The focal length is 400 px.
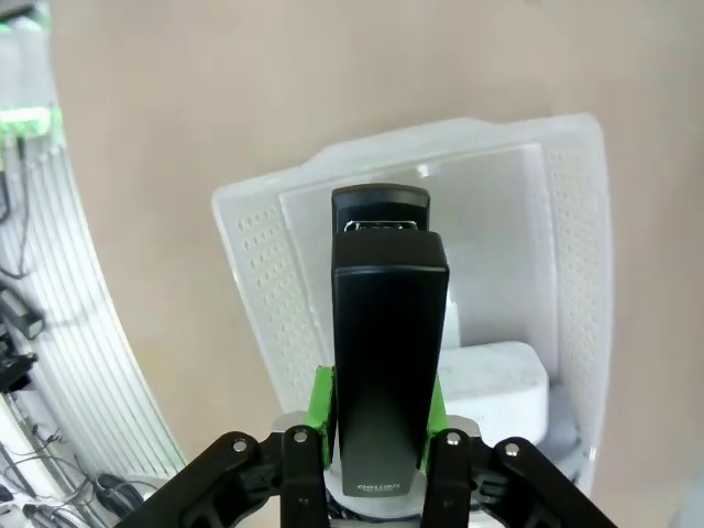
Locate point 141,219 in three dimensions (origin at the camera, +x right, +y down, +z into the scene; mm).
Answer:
(-181, -46, 306)

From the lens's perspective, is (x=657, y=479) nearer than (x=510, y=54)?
No

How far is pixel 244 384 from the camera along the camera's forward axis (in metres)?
0.34

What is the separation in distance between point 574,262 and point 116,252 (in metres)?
0.37

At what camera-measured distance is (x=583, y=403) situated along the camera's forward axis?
9.37 inches

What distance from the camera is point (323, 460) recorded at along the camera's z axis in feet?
0.33

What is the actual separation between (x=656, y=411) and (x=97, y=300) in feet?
2.38

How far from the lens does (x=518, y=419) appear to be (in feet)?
0.74

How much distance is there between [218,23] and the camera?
24.8 centimetres

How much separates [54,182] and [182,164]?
0.36 m

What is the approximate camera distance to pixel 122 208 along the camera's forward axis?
30.6 centimetres

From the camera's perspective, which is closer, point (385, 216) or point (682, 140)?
point (385, 216)

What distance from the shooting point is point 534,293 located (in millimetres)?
277

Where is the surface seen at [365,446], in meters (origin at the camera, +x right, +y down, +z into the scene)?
(0.004, 0.051, 0.111)

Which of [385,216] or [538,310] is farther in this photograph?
[538,310]

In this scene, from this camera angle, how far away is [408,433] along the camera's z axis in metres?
0.11

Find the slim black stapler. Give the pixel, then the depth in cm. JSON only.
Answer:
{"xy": [389, 352], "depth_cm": 9.6}

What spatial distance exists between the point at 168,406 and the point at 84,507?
0.67 meters
